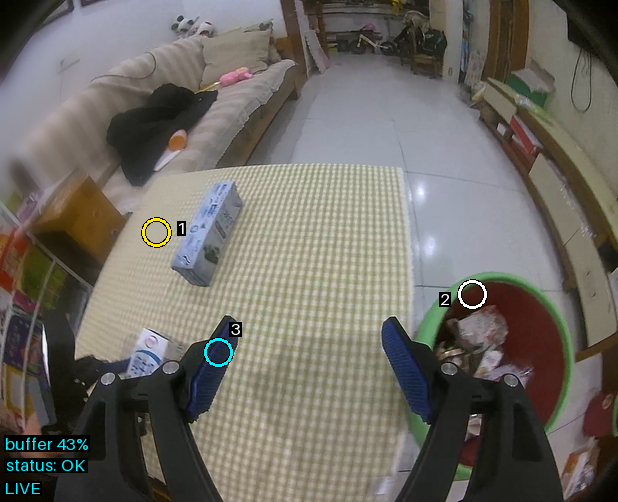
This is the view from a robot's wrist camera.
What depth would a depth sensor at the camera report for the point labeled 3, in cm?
9.1 cm

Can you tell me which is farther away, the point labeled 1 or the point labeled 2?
the point labeled 1

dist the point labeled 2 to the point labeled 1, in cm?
49.7 cm

